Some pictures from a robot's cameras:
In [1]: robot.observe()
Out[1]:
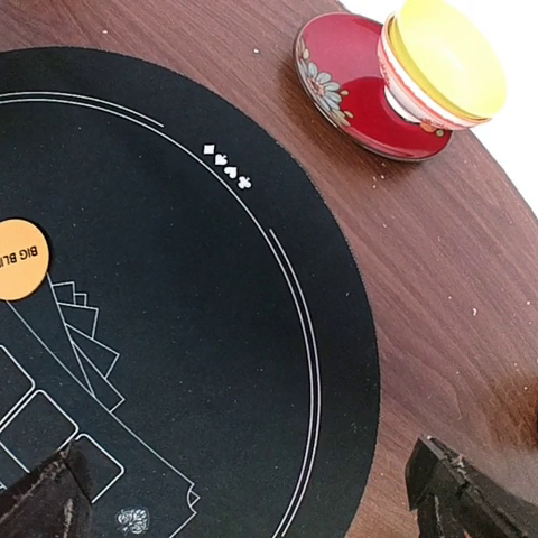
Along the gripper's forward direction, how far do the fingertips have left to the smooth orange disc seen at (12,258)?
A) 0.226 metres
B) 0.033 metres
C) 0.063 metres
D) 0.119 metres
D
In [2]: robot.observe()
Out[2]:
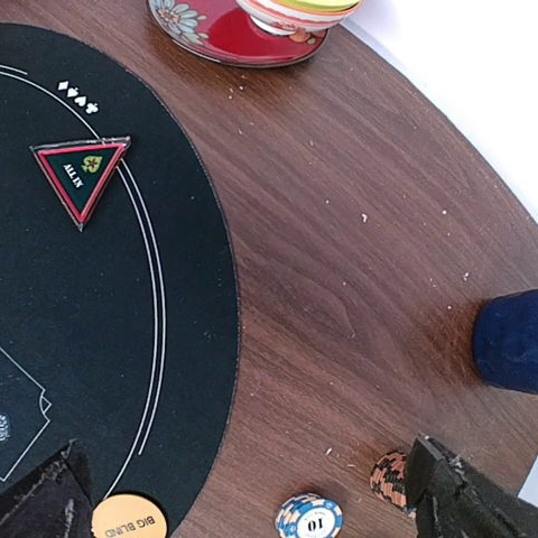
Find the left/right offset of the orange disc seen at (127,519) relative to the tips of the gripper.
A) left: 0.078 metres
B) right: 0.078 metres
A
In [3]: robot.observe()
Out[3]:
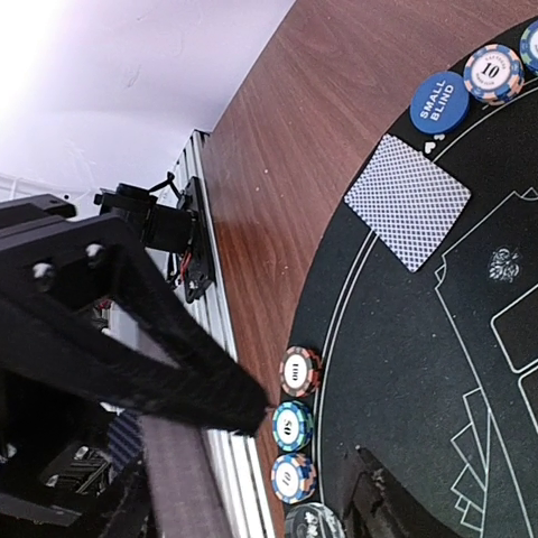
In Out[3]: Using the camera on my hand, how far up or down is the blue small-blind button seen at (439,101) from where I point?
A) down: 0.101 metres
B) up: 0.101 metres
B
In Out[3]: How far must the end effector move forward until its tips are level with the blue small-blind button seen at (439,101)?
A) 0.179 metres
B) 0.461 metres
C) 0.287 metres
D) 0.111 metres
A
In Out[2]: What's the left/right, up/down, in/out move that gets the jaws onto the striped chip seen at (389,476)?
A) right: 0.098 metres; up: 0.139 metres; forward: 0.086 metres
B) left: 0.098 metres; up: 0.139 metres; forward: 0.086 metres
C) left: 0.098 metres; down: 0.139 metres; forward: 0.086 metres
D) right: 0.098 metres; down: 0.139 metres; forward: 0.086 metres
D
